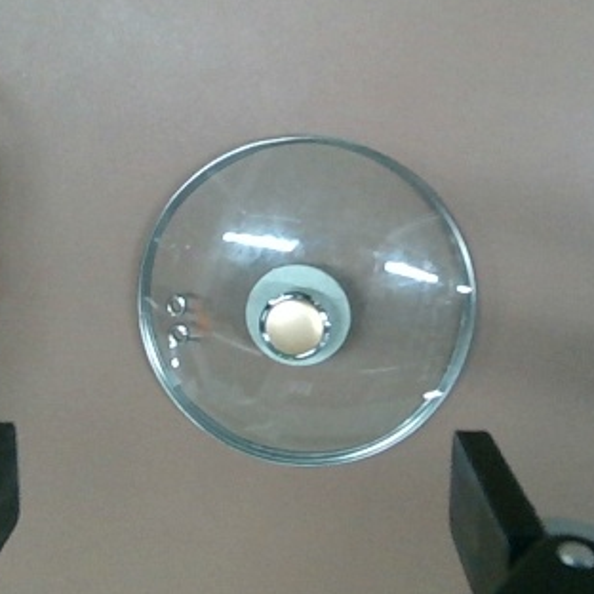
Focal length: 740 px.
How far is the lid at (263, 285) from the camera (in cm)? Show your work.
True span ~ 23.9 cm
Opposite edges: (149, 247), (465, 353)
Span in the image = sqrt((465 - 149)**2 + (353 - 247)**2) = 333 px
Distance from the camera = focal length * true span / span in the image = 740 * 23.9 / 333 = 53.1 cm
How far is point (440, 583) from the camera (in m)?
0.54
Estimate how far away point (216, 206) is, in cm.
52.9
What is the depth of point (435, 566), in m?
0.54
